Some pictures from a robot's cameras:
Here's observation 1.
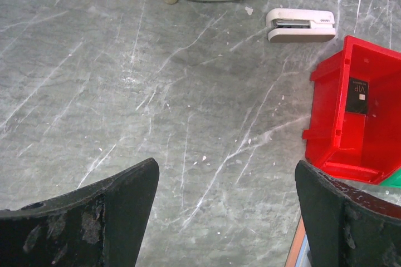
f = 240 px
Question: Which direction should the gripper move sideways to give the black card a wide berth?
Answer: left

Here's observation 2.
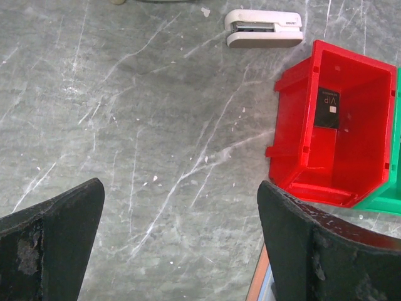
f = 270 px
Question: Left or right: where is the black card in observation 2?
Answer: right

